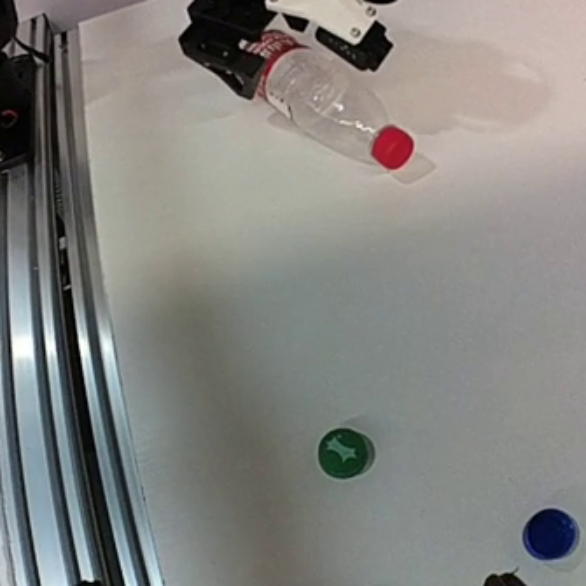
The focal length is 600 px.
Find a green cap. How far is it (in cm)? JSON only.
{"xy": [345, 453], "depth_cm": 34.8}
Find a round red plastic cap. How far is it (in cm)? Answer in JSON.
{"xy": [392, 147], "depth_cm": 43.9}
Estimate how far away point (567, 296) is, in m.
0.400
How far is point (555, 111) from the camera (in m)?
0.502
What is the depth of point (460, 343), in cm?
39.1
